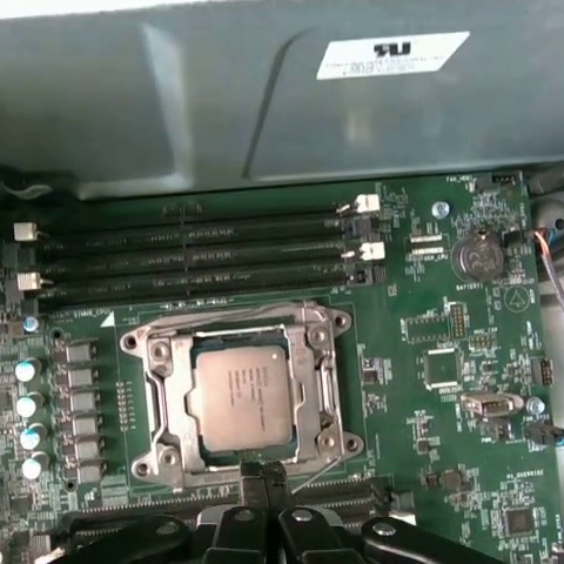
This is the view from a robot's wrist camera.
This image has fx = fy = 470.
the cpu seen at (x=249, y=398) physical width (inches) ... 2
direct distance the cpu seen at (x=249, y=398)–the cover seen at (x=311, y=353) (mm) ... 33
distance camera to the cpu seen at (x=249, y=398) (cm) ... 20
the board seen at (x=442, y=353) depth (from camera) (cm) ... 21
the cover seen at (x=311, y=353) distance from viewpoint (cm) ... 20
